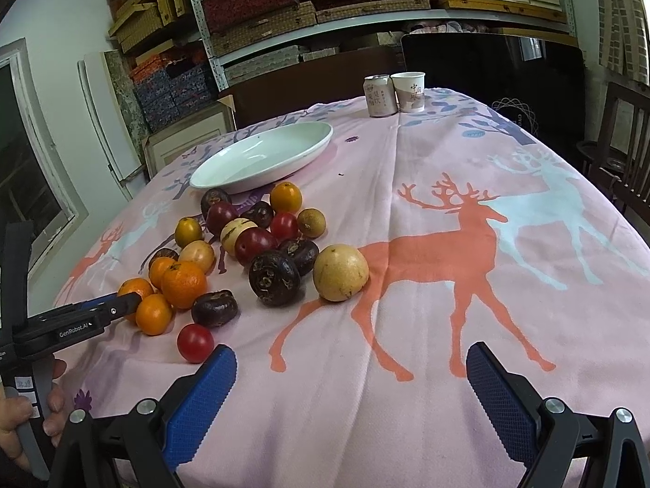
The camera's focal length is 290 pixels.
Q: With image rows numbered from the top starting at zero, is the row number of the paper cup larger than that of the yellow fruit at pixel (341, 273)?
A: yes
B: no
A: B
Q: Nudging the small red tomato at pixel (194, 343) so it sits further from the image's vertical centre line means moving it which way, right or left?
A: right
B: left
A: B
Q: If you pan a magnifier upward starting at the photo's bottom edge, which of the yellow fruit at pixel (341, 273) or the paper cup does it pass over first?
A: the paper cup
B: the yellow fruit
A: B
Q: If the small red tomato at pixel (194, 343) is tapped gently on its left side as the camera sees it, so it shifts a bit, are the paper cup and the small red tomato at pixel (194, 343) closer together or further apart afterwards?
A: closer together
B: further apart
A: A
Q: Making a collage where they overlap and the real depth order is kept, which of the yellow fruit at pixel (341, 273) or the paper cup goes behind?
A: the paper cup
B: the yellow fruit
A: A
